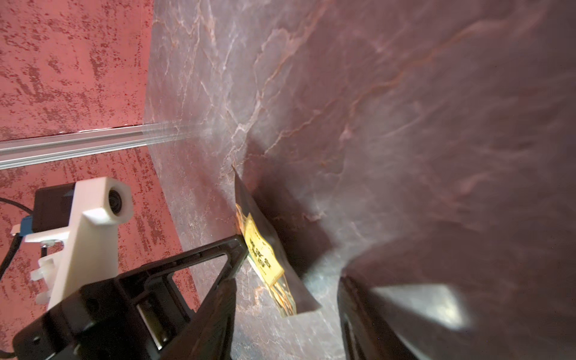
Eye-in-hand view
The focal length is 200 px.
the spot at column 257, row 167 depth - 13 centimeters.
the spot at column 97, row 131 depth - 41 centimeters.
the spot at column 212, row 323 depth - 7 centimeters.
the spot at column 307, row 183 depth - 10 centimeters.
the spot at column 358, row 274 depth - 9 centimeters.
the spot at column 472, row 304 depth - 6 centimeters.
